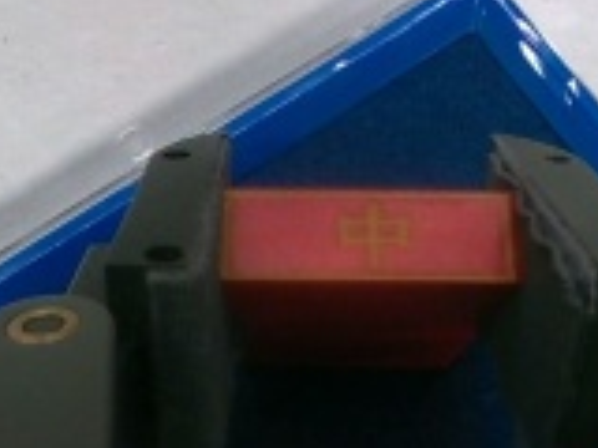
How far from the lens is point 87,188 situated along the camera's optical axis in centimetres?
14.6

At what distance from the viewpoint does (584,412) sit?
82mm

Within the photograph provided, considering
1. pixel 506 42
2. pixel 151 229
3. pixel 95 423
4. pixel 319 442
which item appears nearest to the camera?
pixel 95 423

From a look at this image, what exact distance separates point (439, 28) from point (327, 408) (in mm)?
66

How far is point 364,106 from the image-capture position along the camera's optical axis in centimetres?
13.5

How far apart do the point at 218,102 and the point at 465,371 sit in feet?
0.22

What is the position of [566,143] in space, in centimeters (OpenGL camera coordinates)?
(4.4, 1.3, -13.3)

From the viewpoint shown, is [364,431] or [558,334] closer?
[558,334]

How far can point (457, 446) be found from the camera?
4.64 inches

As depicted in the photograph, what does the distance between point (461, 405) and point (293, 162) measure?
0.05m

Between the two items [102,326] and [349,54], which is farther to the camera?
[349,54]

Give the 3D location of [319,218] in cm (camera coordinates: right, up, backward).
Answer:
(0.2, 0.1, -8.8)

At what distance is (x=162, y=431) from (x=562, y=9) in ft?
0.39

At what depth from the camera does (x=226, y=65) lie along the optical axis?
0.15 meters

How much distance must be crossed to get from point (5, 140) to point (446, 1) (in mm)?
81

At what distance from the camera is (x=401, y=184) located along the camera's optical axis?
0.13 m

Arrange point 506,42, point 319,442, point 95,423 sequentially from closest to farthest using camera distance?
point 95,423 → point 319,442 → point 506,42

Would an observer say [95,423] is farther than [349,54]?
No

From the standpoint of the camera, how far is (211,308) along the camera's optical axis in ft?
0.27

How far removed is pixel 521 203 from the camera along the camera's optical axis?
0.10m

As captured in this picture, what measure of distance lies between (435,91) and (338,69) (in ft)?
0.06

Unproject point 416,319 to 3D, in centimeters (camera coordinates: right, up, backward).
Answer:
(1.4, -1.1, -9.7)

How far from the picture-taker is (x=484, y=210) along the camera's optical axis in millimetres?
93
